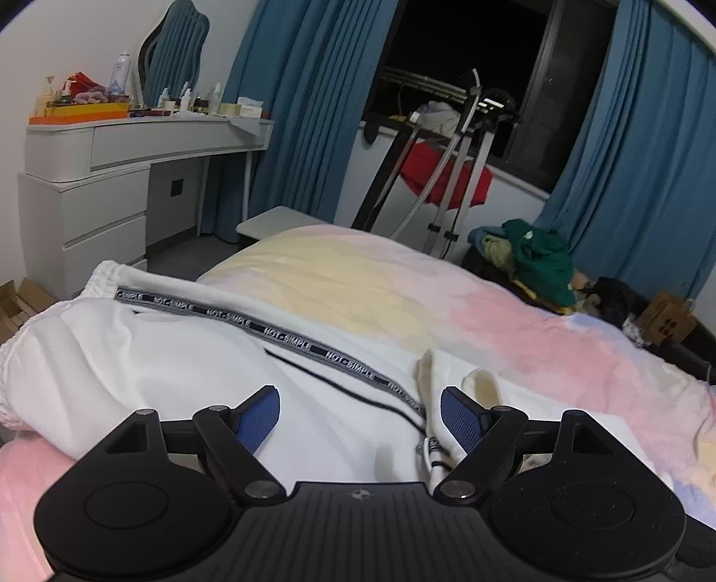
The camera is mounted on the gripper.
Query: I need the actual distance from the point at column 185, row 47 to the point at column 288, row 326, not the on-screen one. Use mm. Reply in plain English.
Result: Just about 1675 mm.
Query: I need the actual distance from the point at column 196, row 448 to the point at column 91, row 266, not the on-screen one. Use mm. Reply in plain English.
Result: Just about 1102 mm.
Query: I need the actual distance from the point at column 228, row 156 to the point at column 484, row 246, not the on-screen one. Use mm. Reply in plain English.
Result: Just about 1503 mm.
Query: Looking at this photo, is the point at column 196, row 448 farther from the camera than the point at column 484, row 246? Answer yes or no.
Result: No.
Query: am i right that the point at column 185, row 47 is further from camera than the point at column 91, row 266
Answer yes or no.
Result: Yes.
Query: Give the depth of the point at column 228, row 156 relative to the camera. Use mm. Reply in plain English.
Result: It's roughly 1696 mm from the lens.
